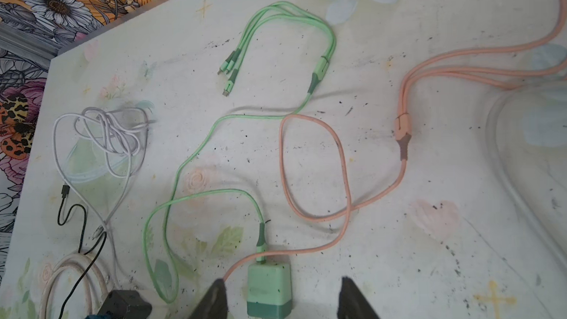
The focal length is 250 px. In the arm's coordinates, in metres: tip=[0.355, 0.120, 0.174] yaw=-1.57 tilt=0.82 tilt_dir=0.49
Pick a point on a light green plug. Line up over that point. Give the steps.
Light green plug: pixel (268, 288)
Going straight down, the gripper lands at: (356, 245)
Error right in the picture ≈ -0.082 m
Error up in the picture ≈ -0.037 m
Picture right, in the arm's axes = (cos(yaw), sin(yaw)) = (cos(-1.57), sin(-1.57)) = (0.001, -1.000)
Picture up, in the arm's axes = (-sin(yaw), cos(yaw)) = (1.000, 0.001)
Move = error right * picture right + error up * picture up = -0.082 * (0.001, -1.000) + (-0.037) * (1.000, 0.001) = (-0.037, 0.082) m
New position = tip + move = (0.355, 0.120) + (-0.037, 0.082) = (0.318, 0.202) m
Length of the move = sqrt((-0.037)^2 + 0.082^2) = 0.090 m
Lined up already (within 0.02 m)? 0.090 >= 0.02, so no
